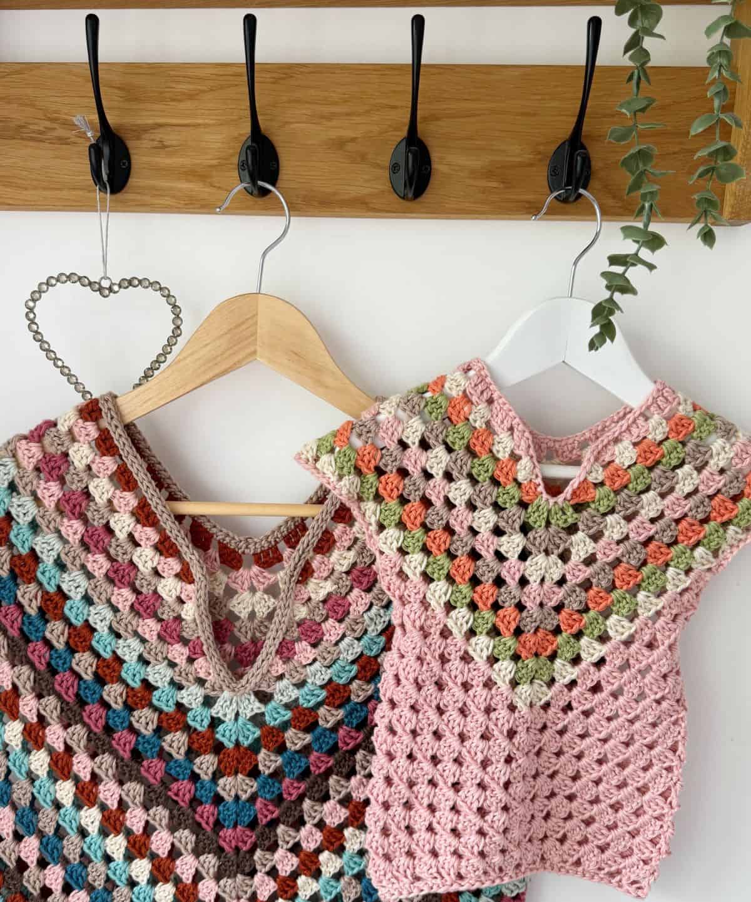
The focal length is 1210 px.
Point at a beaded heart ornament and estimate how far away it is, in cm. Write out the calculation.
Location: (104, 292)
Opposite edges: (26, 318), (181, 324)
Span in the image = sqrt((181 - 26)**2 + (324 - 318)**2) = 155 px
True span ~ 11.7 cm
Distance = focal length * true span / span in the image = 1210 * 11.7 / 155 = 91.3 cm
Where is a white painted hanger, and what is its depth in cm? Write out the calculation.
Location: (566, 345)
Opposite edges: (550, 194), (574, 476)
Span in the image = sqrt((574 - 550)**2 + (476 - 194)**2) = 283 px
True span ~ 20.0 cm
Distance = focal length * true span / span in the image = 1210 * 20.0 / 283 = 85.5 cm
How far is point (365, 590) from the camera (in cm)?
88.6
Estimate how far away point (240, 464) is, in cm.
96.3
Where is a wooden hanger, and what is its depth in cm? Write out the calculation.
Location: (239, 349)
Opposite edges: (182, 511), (288, 208)
Span in the image = sqrt((288 - 182)**2 + (511 - 208)**2) = 321 px
True span ~ 23.2 cm
Distance = focal length * true span / span in the image = 1210 * 23.2 / 321 = 87.5 cm
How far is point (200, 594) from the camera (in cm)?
87.2
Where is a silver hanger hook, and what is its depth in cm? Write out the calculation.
Location: (276, 239)
Opposite edges: (248, 181), (260, 293)
Span in the image = sqrt((260 - 248)**2 + (293 - 181)**2) = 113 px
True span ~ 8.2 cm
Distance = focal length * true span / span in the image = 1210 * 8.2 / 113 = 87.8 cm
